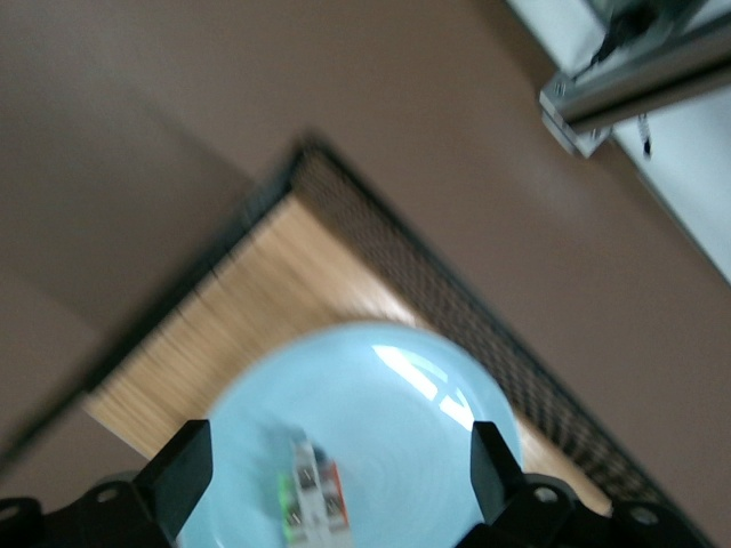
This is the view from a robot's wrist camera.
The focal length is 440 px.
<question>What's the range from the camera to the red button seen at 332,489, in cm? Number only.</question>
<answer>23.9</answer>
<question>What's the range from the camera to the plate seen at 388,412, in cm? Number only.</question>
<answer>24.8</answer>
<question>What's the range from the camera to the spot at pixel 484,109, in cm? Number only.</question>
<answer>41.5</answer>
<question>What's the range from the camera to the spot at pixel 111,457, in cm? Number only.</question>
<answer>36.6</answer>
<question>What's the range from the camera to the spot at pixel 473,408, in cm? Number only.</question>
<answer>25.4</answer>
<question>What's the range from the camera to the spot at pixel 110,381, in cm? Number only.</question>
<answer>21.8</answer>
